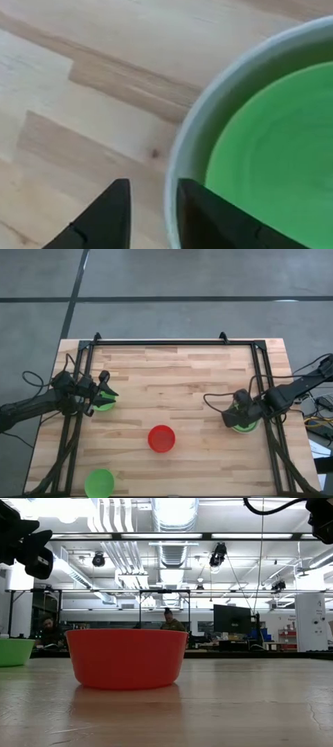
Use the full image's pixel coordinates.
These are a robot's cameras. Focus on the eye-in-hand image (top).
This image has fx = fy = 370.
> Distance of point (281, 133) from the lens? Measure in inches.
About 7.9 inches
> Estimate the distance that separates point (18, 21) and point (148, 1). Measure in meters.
About 0.090 meters
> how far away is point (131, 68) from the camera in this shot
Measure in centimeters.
About 22.9 centimeters
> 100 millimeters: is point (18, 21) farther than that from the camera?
Yep
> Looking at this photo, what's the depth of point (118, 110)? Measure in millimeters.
About 232 millimeters
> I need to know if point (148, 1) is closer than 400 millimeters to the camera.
Yep
